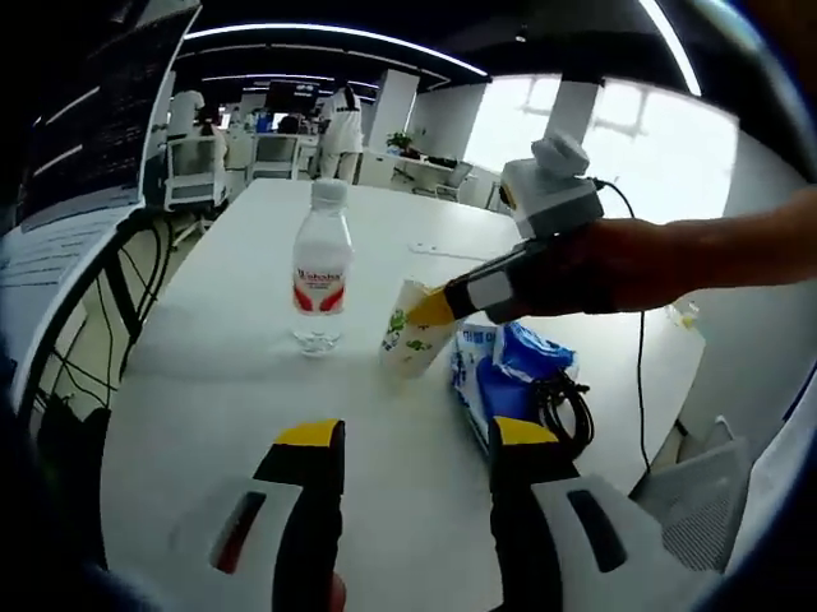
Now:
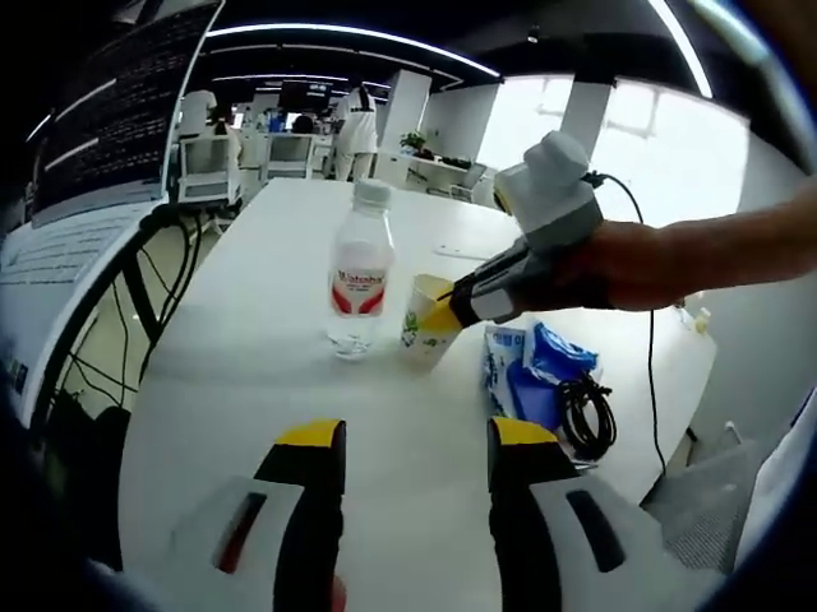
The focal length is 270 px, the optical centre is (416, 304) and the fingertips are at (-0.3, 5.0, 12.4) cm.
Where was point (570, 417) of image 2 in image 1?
[543, 416]
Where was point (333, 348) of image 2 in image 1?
[299, 346]
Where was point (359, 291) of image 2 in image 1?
[318, 288]
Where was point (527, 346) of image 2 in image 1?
[497, 343]
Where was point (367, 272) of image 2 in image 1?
[324, 270]
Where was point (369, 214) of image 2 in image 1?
[327, 213]
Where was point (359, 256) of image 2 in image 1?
[317, 255]
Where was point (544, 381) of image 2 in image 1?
[515, 379]
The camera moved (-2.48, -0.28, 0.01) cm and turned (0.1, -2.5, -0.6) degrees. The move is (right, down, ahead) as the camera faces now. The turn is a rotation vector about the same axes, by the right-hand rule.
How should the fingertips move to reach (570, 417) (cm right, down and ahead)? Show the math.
Same point in image 1: (543, 416)
Lens distortion: too large to triangulate
Estimated depth ~ 26.0 cm
Right of the camera ~ 18.1 cm
Down from the camera ~ 13.3 cm
From the fingertips = (right, down, depth) - fingertips = (18.1, 13.3, 26.0) - (-0.3, 5.0, 12.4) = (18.4, 8.3, 13.6) cm
Is that point where the fingertips would close? no
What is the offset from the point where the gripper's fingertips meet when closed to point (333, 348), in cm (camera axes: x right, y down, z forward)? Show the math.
Same point in image 1: (299, 346)
Lens distortion: too large to triangulate
Estimated depth ~ 27.1 cm
Right of the camera ~ -8.7 cm
Down from the camera ~ 4.7 cm
From the fingertips = (right, down, depth) - fingertips = (-8.7, 4.7, 27.1) - (-0.3, 5.0, 12.4) = (-8.4, -0.3, 14.7) cm
Is that point where the fingertips would close? no
